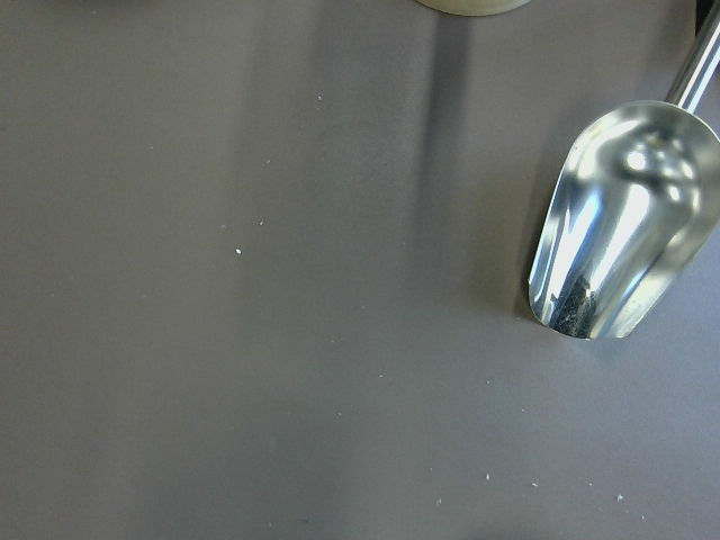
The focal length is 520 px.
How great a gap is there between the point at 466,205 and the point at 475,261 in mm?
38

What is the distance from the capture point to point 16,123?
340 millimetres

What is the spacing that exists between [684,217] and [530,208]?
9.0 cm

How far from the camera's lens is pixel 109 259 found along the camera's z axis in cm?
32.6

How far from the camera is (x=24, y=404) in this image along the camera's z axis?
0.307m

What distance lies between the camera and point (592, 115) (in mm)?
360

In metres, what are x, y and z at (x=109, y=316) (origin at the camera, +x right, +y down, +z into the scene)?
(-0.154, 0.030, 0.319)

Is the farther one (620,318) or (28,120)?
(28,120)

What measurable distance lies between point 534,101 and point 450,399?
21.1 centimetres

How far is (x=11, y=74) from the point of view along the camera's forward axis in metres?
0.346

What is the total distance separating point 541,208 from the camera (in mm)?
346

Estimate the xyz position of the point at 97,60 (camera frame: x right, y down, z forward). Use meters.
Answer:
(-0.179, -0.141, 0.351)

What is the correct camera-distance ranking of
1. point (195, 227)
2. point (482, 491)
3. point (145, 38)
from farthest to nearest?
point (145, 38) > point (195, 227) > point (482, 491)

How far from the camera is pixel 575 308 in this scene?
31.9 centimetres

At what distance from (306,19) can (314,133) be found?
0.281 ft

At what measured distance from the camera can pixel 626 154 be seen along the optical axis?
1.061 feet

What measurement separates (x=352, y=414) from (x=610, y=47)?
312 mm

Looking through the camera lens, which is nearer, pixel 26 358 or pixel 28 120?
pixel 26 358

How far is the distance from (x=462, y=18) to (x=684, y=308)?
248mm

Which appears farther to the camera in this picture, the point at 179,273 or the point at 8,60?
the point at 8,60

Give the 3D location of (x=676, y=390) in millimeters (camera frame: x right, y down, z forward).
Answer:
(198, 77, 326)

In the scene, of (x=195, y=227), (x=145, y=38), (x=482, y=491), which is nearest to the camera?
(x=482, y=491)

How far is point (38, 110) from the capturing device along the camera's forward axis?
343mm
